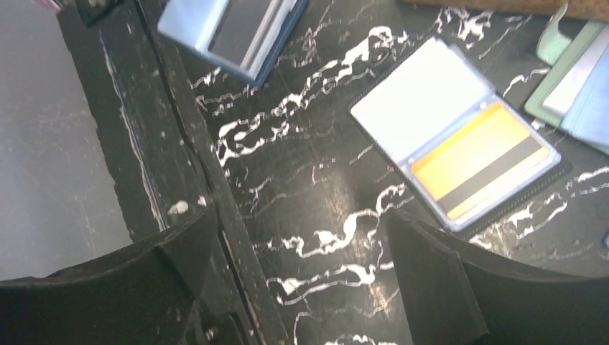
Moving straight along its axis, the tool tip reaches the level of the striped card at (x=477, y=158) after 8.7 cm.
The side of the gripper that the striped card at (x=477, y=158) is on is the right.
